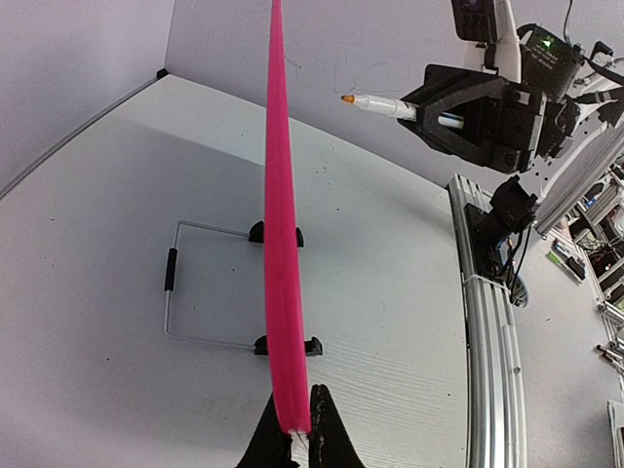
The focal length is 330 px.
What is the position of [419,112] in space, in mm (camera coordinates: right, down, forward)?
(66, -65, 173)

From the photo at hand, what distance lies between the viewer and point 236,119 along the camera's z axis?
2.043 feet

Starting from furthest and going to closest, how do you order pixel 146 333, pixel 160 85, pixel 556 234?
pixel 556 234 > pixel 160 85 > pixel 146 333

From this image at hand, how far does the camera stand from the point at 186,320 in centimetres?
33.8

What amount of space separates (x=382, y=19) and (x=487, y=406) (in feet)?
2.246

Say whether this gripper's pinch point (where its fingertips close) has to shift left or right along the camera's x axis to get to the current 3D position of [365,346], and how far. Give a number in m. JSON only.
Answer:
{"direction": "right", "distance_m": 0.075}

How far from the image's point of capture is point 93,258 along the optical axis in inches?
13.38

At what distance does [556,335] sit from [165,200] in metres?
0.739

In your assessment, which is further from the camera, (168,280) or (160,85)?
(160,85)

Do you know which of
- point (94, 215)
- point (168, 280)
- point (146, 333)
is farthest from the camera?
point (94, 215)

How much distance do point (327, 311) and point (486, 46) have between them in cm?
33.6

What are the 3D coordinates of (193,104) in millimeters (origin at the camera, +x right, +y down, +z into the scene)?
(-223, -249, 617)

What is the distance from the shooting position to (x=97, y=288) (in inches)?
12.61

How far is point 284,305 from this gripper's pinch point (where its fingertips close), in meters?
0.054

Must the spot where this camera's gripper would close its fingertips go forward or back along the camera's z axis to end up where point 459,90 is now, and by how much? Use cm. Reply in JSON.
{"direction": "forward", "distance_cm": 8.4}

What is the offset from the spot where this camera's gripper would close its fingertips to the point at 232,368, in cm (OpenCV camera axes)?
(-7.4, 9.4, 22.6)

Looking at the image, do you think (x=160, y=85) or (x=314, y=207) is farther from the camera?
(x=160, y=85)

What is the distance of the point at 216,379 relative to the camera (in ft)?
1.003

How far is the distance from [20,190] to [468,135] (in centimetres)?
54.1

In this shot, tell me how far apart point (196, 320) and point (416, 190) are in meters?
0.514

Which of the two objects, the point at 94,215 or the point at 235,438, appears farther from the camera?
the point at 94,215

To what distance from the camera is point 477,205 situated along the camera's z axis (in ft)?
2.243

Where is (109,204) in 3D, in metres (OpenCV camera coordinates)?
(-0.264, -0.032, 0.399)

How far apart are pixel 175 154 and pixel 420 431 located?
0.531 meters

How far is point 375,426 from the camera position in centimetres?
32.1

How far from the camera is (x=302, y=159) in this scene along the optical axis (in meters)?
0.605

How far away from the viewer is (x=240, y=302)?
0.374 metres
